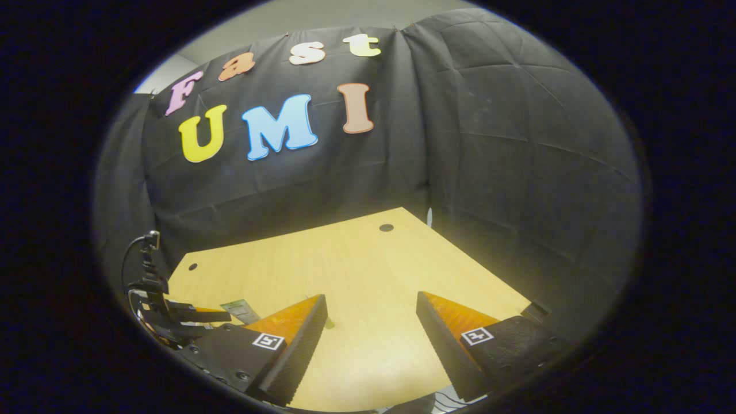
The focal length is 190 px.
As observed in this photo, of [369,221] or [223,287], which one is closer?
[223,287]

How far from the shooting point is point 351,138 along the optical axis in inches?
33.06

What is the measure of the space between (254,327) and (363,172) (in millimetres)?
882

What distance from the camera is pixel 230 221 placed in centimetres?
73.1

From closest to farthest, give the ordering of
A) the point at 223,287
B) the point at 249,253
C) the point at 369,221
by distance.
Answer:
the point at 223,287
the point at 249,253
the point at 369,221

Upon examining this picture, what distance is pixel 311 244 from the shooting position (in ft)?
2.082

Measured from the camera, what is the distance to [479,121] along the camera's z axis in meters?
0.598

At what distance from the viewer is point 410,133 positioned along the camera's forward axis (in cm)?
91.4

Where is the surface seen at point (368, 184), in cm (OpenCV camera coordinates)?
(0.0, -15.5, 92.8)

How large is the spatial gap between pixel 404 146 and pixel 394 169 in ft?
0.519

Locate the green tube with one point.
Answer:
(330, 323)

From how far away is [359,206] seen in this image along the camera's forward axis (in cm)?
93.9

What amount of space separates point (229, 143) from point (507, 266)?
1445 millimetres

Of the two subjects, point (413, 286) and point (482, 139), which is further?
point (482, 139)

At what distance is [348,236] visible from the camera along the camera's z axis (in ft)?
2.187

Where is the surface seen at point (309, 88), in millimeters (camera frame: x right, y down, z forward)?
(-295, -689, 681)

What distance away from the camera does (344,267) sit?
0.504m

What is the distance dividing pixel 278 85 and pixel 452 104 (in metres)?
0.866
